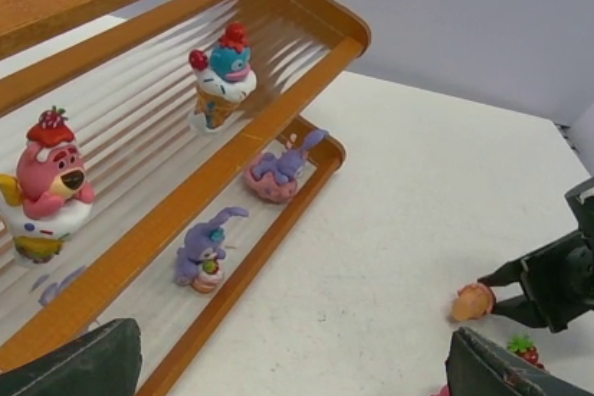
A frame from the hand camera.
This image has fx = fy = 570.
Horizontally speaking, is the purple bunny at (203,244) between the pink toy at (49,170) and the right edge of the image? yes
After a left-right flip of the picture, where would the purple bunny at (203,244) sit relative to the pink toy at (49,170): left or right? left
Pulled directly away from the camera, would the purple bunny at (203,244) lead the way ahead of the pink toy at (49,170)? yes
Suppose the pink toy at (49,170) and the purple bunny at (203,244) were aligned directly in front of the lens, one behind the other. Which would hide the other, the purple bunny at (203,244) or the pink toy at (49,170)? the pink toy
